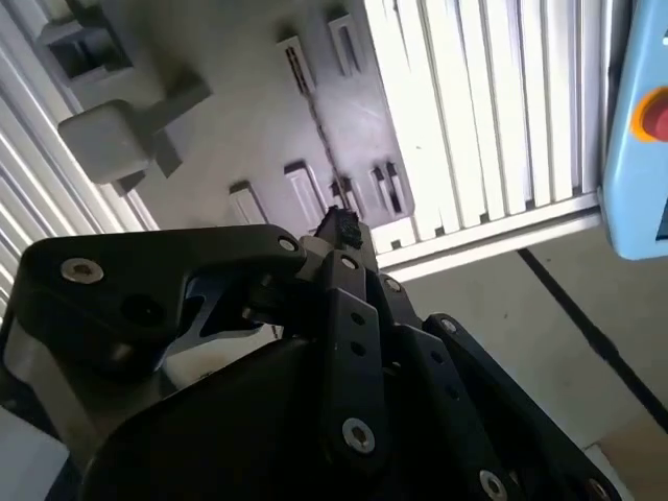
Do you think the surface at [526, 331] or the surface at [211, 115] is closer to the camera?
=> surface at [211, 115]
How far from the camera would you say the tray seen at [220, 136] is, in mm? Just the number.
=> 306
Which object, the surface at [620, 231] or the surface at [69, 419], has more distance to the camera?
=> surface at [620, 231]
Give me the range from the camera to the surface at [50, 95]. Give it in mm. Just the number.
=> 294
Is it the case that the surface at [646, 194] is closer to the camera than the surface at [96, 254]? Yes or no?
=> no
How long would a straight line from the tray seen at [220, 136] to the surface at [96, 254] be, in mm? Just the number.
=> 250
